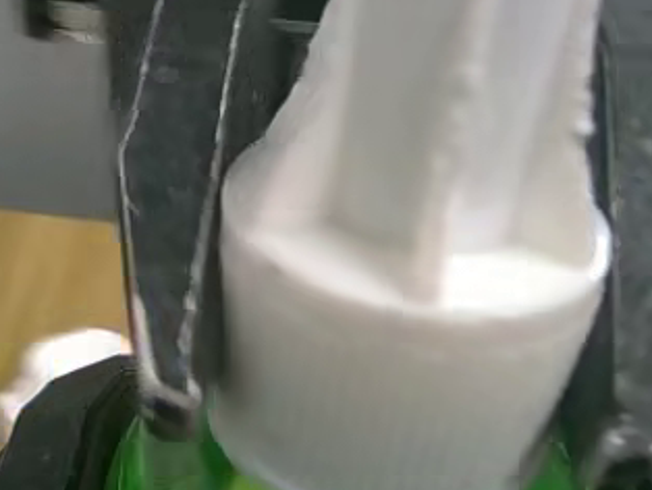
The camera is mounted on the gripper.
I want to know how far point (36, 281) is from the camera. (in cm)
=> 49.8 cm
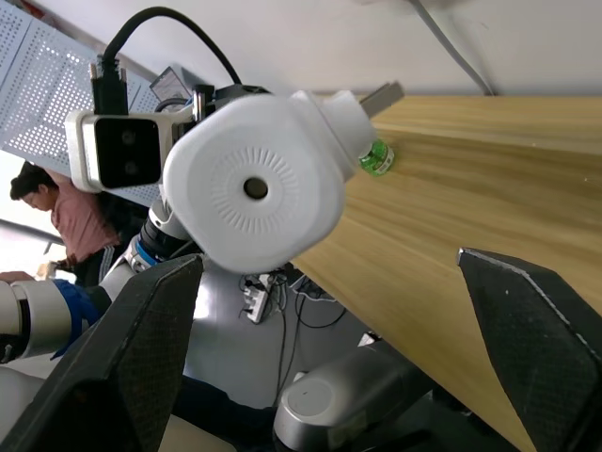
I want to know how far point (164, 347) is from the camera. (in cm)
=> 7.5 cm
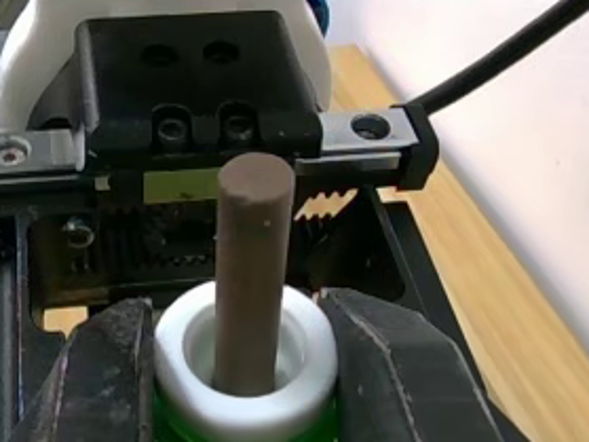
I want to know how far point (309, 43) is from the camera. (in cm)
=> 16.0 cm
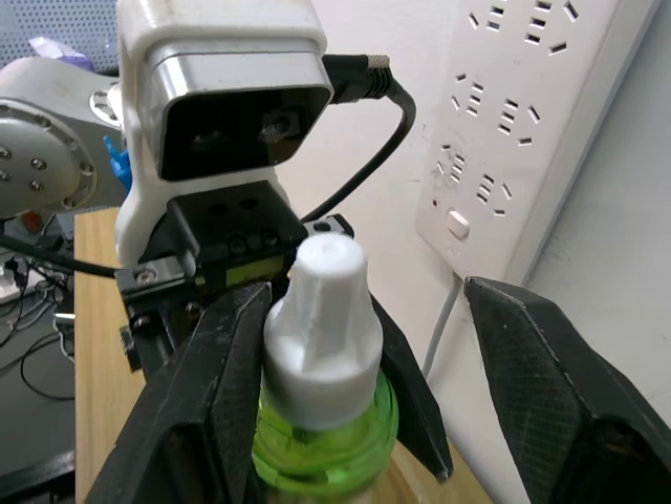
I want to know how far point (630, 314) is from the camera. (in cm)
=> 20.5 cm
